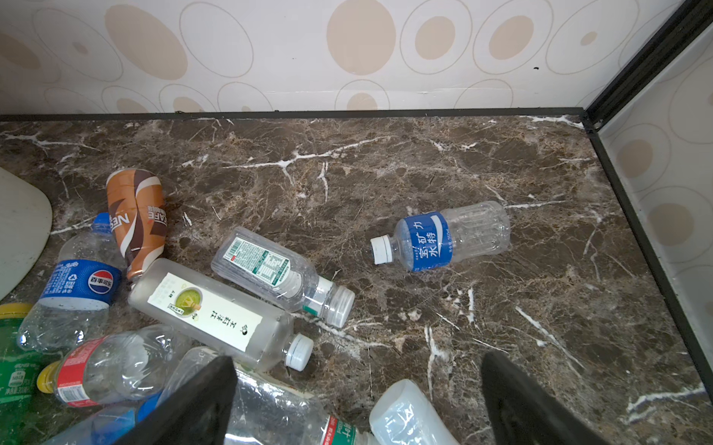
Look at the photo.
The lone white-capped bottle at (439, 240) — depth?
It's roughly 28.4 centimeters from the lens.
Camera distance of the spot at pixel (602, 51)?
Maybe 37.9 centimeters.
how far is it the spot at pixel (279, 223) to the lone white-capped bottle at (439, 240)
Close to 22.3 centimeters.
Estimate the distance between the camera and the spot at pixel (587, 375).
It's 27.7 centimeters away.
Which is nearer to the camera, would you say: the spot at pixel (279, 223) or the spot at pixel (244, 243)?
It's the spot at pixel (244, 243).
